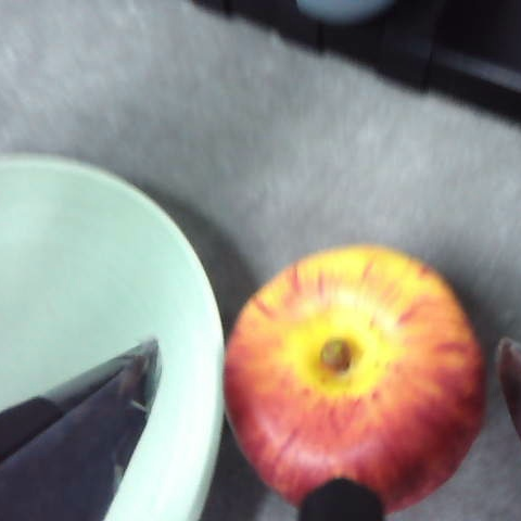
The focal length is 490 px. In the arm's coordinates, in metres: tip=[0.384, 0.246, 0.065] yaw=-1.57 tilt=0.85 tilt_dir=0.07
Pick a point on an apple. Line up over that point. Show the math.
Apple: at (352, 375)
Going straight down, the gripper lands at: (332, 353)
Offset right in the picture ≈ 0.005 m
Offset up in the picture ≈ -0.011 m
Picture right, in the arm's axes = (cos(yaw), sin(yaw)) = (cos(-1.57), sin(-1.57)) = (0.001, -1.000)
Picture up, in the arm's axes = (-sin(yaw), cos(yaw)) = (1.000, 0.001)
Move = offset right × picture right + offset up × picture up = 0.005 × (0.001, -1.000) + (-0.011) × (1.000, 0.001) = (-0.011, -0.005) m
New position = tip + move = (0.384, 0.246) + (-0.011, -0.005) = (0.373, 0.241) m
Distance to move = √((-0.011)² + (-0.005)²) = 0.012 m
Lined up before moving (within 0.02 m)? 0.012 < 0.02, so yes
